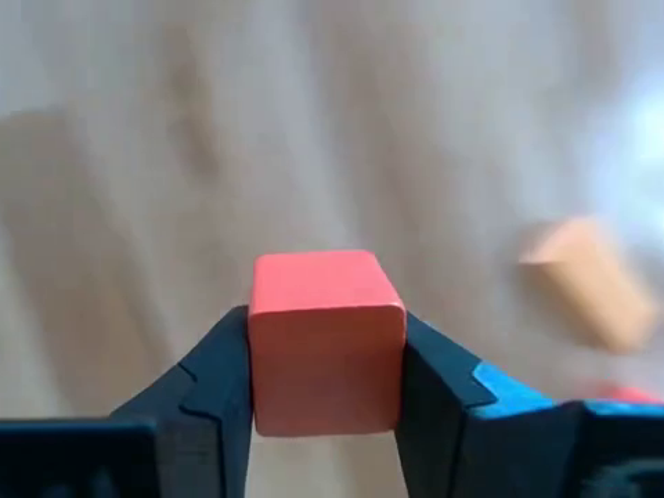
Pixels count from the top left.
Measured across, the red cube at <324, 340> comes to 2.9 cm.
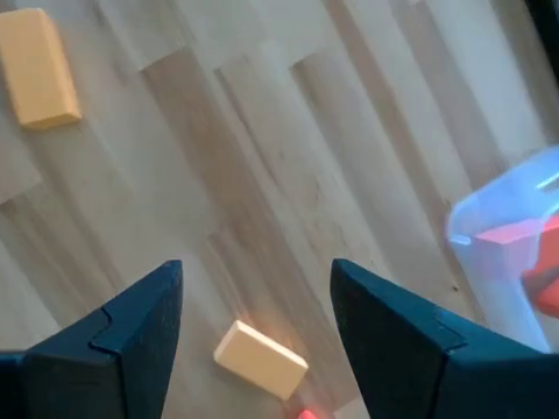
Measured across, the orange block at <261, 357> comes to 3.5 cm.
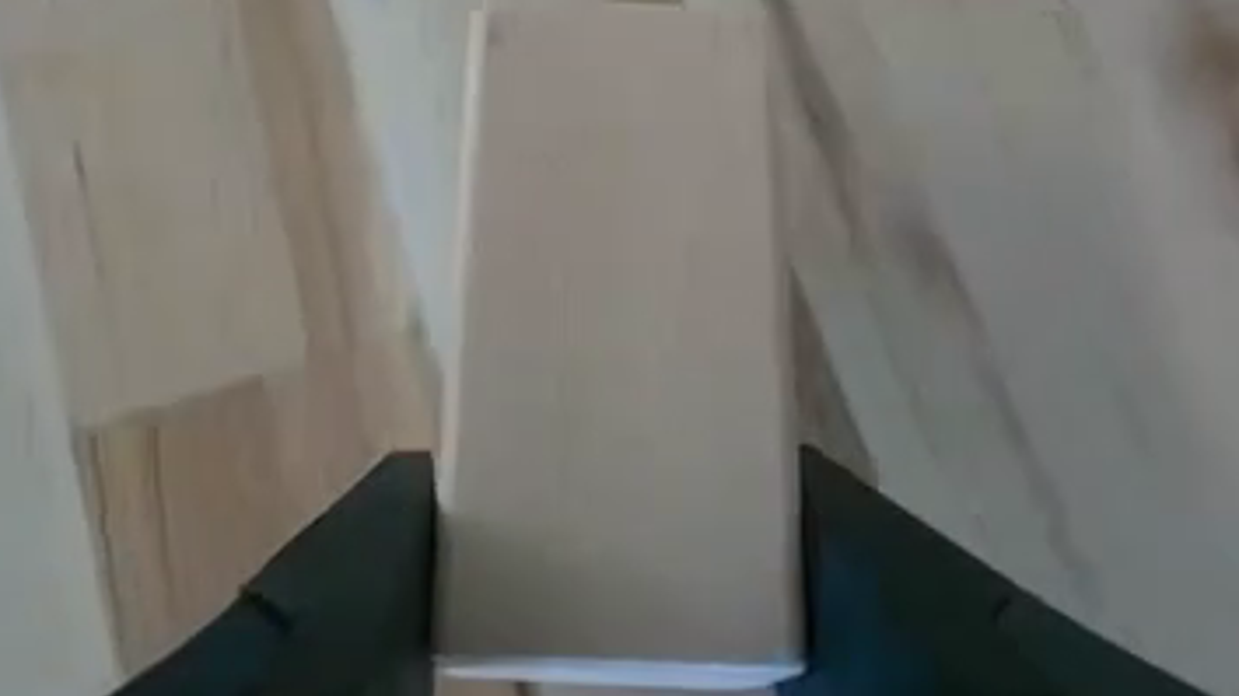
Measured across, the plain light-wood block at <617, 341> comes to 2.8 cm.
